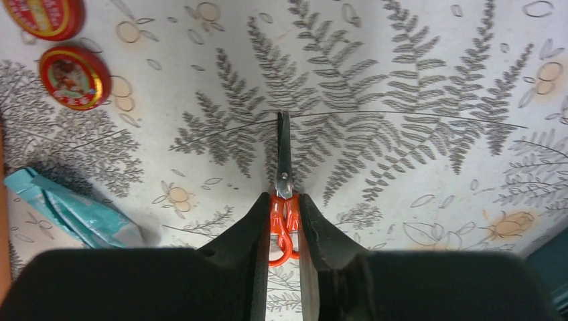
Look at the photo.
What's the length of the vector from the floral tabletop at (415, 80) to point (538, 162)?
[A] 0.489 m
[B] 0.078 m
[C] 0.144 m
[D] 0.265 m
B
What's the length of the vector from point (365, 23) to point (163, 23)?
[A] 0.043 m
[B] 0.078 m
B
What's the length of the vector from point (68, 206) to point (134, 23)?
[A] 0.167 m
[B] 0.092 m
B
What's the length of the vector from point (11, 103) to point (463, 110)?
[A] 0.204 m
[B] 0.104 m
A
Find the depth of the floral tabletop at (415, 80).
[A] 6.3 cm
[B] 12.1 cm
B
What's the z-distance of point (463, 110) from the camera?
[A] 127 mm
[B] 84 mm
A
